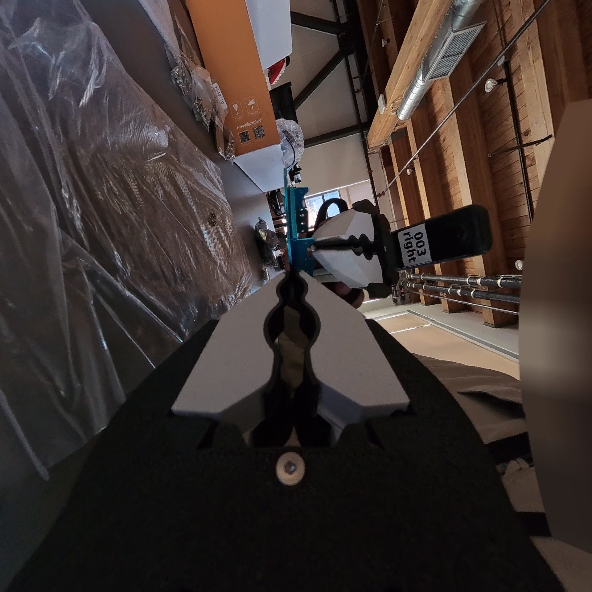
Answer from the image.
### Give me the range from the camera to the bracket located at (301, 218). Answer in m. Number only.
0.14

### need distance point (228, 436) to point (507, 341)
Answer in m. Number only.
4.02

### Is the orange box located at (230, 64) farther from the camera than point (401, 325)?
No

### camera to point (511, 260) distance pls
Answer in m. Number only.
3.37

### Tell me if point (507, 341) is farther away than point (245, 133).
Yes

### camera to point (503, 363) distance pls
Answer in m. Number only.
2.73

